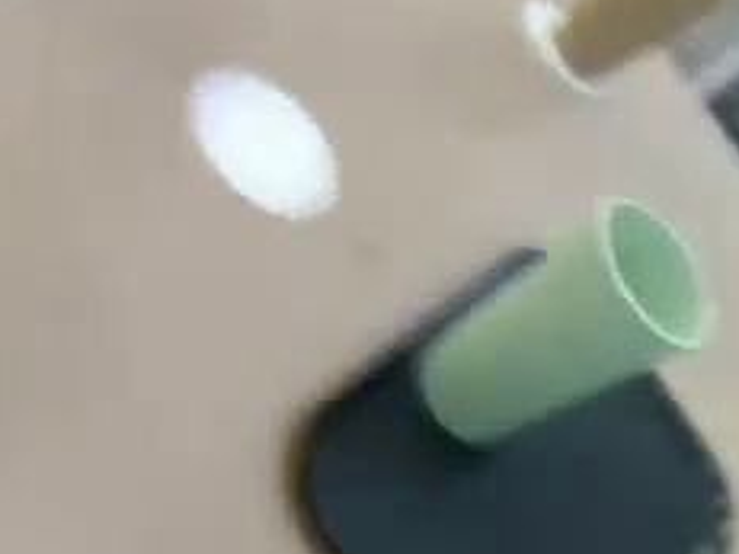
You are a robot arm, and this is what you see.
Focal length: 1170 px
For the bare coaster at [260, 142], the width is 11.2 centimetres.
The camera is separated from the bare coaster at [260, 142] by 68.4 centimetres.
